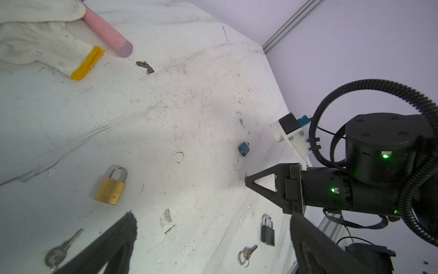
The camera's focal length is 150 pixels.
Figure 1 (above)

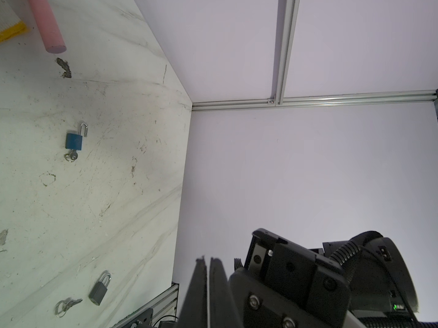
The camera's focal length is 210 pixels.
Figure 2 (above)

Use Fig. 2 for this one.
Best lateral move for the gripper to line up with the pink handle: left.
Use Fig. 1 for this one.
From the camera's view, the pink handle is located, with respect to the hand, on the left.
